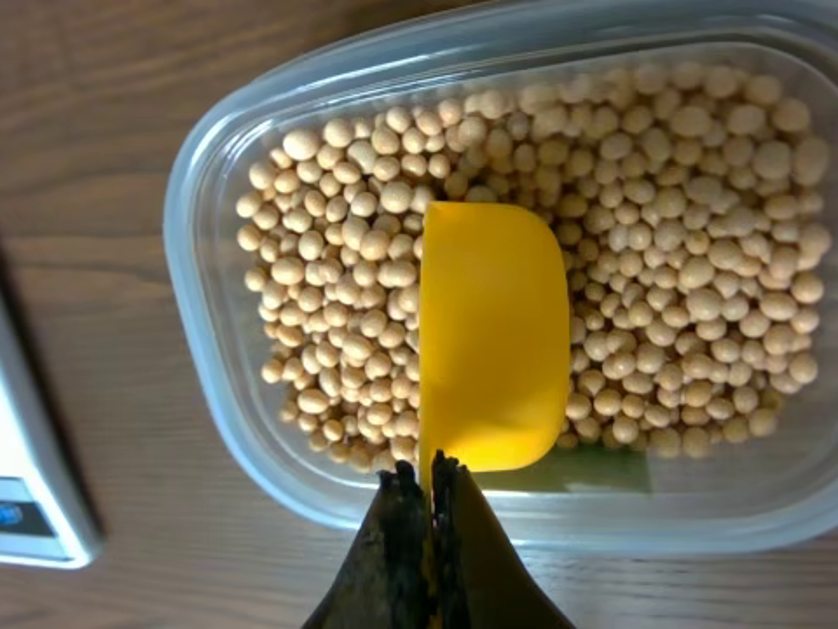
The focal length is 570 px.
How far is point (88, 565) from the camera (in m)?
0.309
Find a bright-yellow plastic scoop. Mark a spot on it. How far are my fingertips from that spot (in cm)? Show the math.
Where the fingertips would meet: pixel (408, 520), depth ≈ 9.5 cm
Bright-yellow plastic scoop: pixel (494, 317), depth ≈ 10.9 cm
Forward = object depth − fingertip depth = 10.9 − 9.5 = 1.4 cm
Right of the fingertips ≈ 1.6 cm
Down from the fingertips ≈ -3.4 cm
Distance = √(forward² + right² + down²) = √(1.4² + 1.6² + (-3.4)²) = 4.0 cm
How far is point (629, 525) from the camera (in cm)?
13.2
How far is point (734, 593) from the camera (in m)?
0.207
